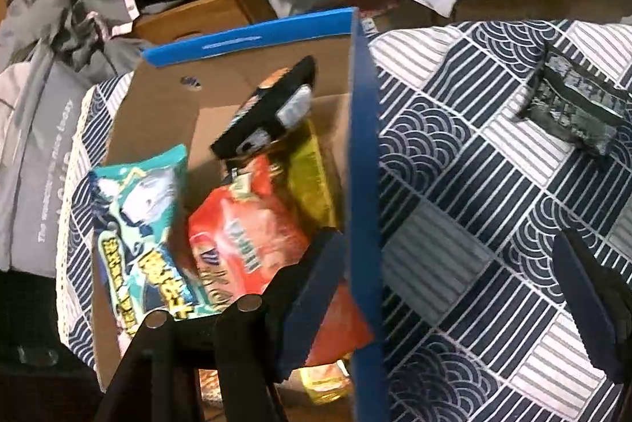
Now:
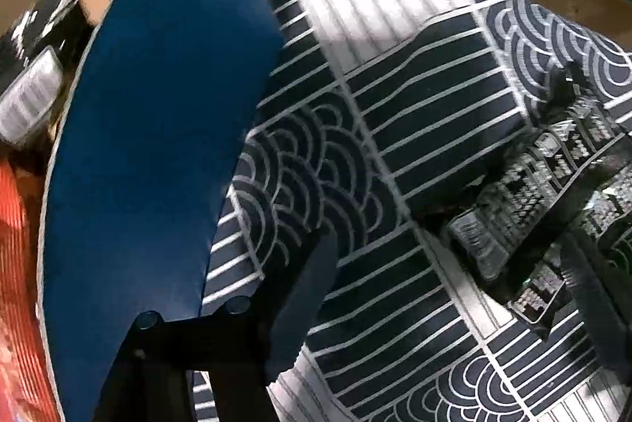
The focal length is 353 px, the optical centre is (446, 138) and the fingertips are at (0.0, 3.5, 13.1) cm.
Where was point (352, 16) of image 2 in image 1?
[409, 62]
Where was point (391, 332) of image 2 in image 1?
[490, 191]
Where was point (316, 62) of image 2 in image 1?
[402, 88]
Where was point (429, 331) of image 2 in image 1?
[509, 186]
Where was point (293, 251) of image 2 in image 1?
[428, 171]
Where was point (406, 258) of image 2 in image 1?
[482, 149]
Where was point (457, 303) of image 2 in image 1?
[518, 167]
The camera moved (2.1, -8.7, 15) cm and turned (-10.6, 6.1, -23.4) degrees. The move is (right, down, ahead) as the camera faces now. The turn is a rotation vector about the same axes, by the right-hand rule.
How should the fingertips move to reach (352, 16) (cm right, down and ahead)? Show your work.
In image 1: (409, 62)
Lens distortion: too large to triangulate
Estimated depth ~ 15.7 cm
Right of the camera ~ -4.5 cm
Down from the camera ~ -5.8 cm
Offset = (right, down, depth) - fingertips = (-4.5, -5.8, 15.7) - (0.0, 3.5, 13.1) = (-4.5, -9.3, 2.6) cm
Would the fingertips close on that exact spot? no
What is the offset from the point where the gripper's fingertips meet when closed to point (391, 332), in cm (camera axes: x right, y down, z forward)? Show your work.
In image 1: (490, 191)
Lens distortion: too large to triangulate
Estimated depth ~ 13.4 cm
Right of the camera ~ -2.4 cm
Down from the camera ~ 8.3 cm
Offset = (right, down, depth) - fingertips = (-2.4, 8.3, 13.4) - (0.0, 3.5, 13.1) = (-2.4, 4.8, 0.3) cm
Would the fingertips close on that exact spot? no
